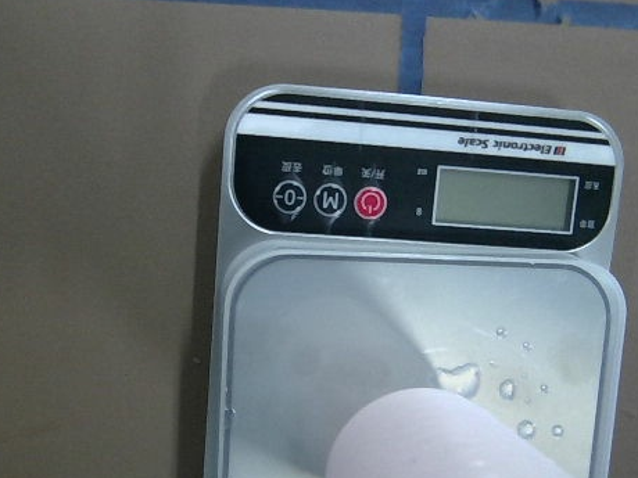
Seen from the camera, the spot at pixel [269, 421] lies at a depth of 8.7 in.
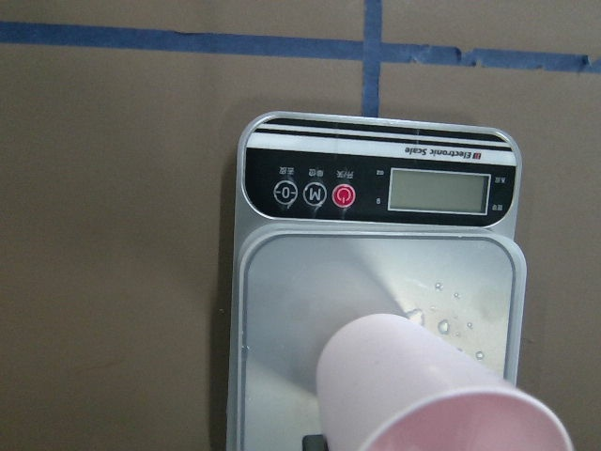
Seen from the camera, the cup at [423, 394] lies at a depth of 5.6 in.
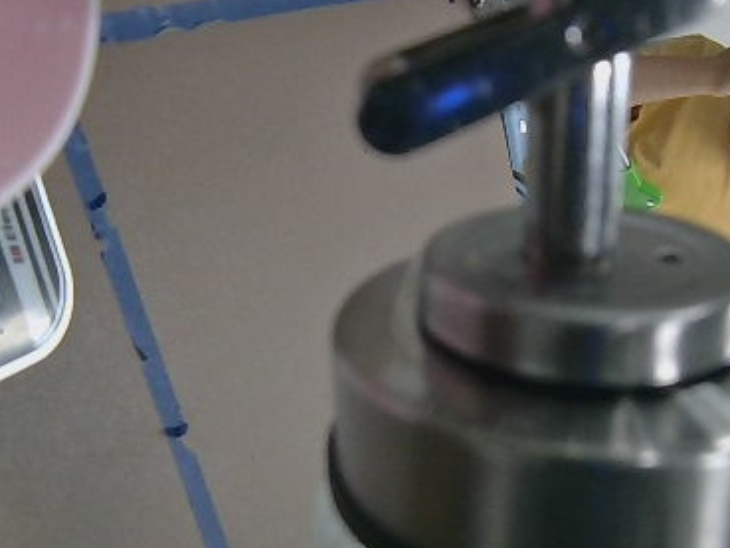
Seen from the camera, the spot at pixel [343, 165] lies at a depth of 16.9 in.
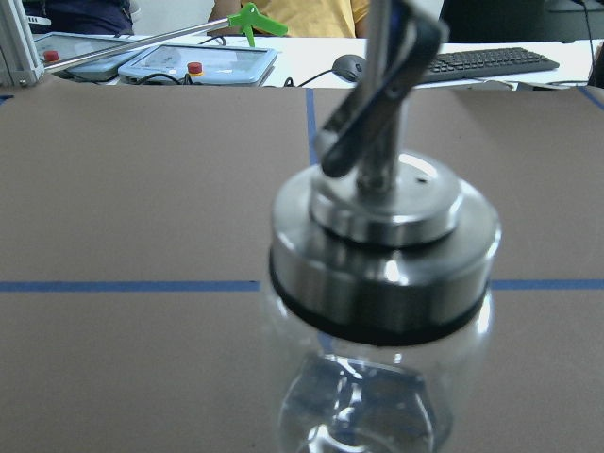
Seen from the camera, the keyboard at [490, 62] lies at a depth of 40.6 in.
